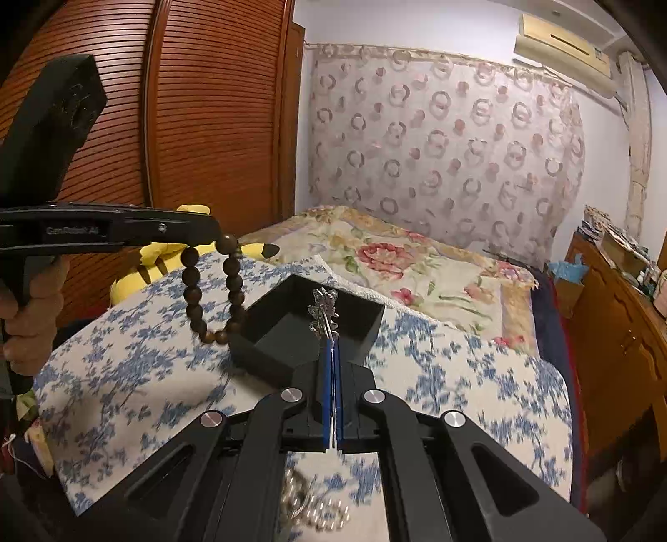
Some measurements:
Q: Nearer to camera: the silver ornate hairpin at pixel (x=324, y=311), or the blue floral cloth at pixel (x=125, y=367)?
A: silver ornate hairpin
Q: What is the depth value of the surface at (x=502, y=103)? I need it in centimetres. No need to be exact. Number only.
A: 121
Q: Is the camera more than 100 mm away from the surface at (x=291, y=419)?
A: nope
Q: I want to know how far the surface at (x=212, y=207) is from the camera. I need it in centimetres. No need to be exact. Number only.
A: 98
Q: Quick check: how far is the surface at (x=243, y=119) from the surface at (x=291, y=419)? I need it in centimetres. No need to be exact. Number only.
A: 122
